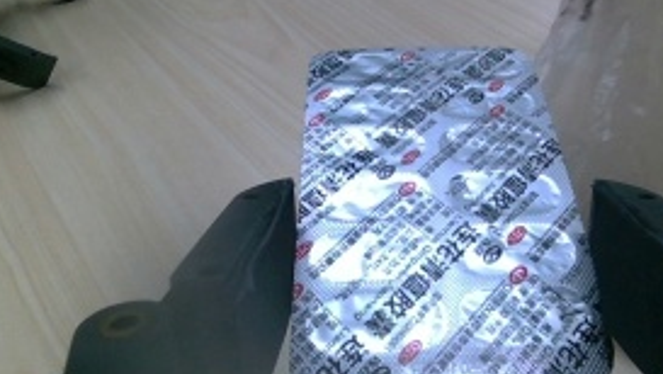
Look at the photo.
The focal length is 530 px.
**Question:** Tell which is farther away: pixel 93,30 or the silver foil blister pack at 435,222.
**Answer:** pixel 93,30

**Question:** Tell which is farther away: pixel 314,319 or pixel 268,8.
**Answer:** pixel 268,8

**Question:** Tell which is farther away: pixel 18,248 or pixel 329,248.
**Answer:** pixel 18,248

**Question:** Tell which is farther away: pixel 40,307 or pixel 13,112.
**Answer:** pixel 13,112

